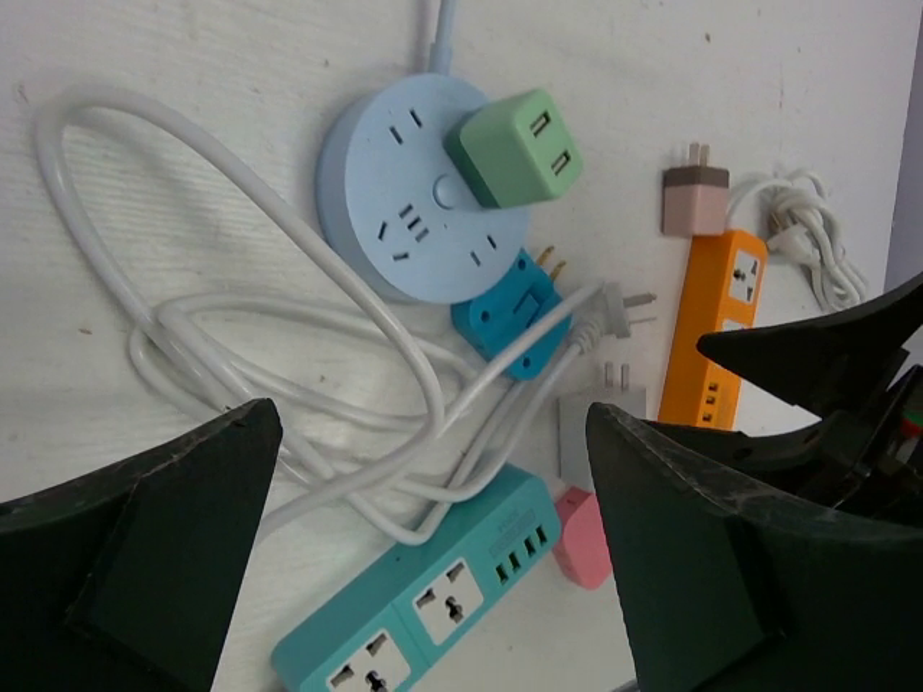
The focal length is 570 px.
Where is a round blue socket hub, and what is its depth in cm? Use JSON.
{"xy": [398, 212], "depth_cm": 24.1}
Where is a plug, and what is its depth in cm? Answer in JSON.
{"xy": [514, 152], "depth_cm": 22.3}
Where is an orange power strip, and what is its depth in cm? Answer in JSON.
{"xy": [726, 267], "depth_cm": 38.9}
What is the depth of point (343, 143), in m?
0.228
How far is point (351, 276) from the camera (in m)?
0.188
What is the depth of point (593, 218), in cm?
35.0
